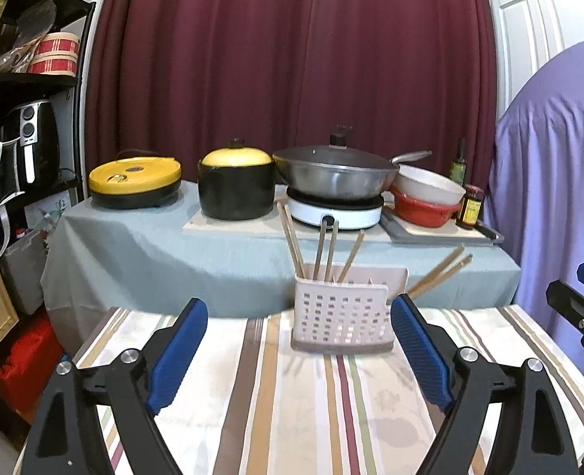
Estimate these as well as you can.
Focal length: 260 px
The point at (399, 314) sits 0.109 m from the camera.
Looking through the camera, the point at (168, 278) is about 0.555 m away.
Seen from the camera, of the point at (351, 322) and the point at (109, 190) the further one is the point at (109, 190).
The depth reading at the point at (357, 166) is 0.527 m.
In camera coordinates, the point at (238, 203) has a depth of 0.639 m.
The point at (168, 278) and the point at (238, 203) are 0.251 m apart.
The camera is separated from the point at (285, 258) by 0.571 m.
